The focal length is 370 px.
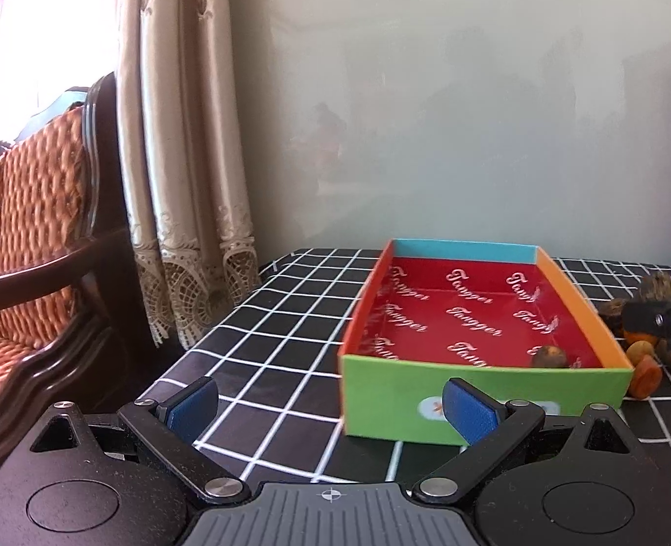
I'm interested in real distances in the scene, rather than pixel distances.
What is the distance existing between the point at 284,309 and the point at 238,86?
44.9 centimetres

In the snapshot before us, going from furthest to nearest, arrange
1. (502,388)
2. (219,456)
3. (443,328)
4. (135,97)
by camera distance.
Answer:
(135,97), (443,328), (219,456), (502,388)

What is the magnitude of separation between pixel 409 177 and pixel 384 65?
19.2 centimetres

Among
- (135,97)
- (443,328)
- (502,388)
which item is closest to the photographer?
(502,388)

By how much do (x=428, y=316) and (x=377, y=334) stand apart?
0.225 feet

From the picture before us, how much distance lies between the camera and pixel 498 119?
1.628ft

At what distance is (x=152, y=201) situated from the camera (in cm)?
51.3

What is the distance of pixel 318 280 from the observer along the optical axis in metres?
0.456

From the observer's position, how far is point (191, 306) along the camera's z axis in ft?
1.834

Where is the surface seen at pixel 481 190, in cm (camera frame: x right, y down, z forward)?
(23.2, -13.4, 54.1)

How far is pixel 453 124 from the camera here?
0.520m

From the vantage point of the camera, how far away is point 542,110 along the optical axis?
468 millimetres

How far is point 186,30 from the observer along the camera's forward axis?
0.472 m

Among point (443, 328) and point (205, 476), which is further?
point (443, 328)

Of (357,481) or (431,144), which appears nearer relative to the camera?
(357,481)

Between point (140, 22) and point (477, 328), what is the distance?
0.646 meters

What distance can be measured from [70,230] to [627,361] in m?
0.788

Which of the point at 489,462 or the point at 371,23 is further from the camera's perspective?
the point at 371,23

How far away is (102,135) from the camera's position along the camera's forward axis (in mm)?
547

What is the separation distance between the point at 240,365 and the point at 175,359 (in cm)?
39.2

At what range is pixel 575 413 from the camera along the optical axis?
0.523 feet

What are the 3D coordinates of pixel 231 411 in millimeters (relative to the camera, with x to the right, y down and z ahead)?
(-72, 95, 232)

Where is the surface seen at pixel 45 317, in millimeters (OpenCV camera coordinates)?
(-623, 85, 602)
